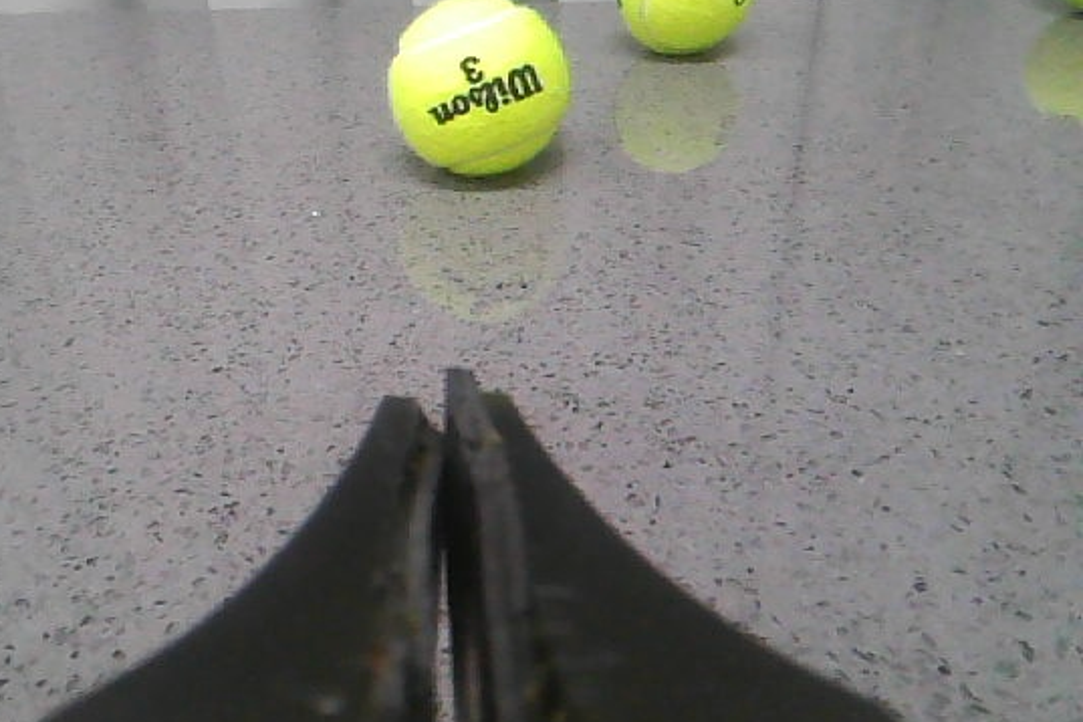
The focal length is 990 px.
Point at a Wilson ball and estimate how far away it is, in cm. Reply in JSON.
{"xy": [480, 83], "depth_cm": 35.9}
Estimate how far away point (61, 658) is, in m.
0.19
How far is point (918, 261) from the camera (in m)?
0.31
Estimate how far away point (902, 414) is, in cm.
24.4
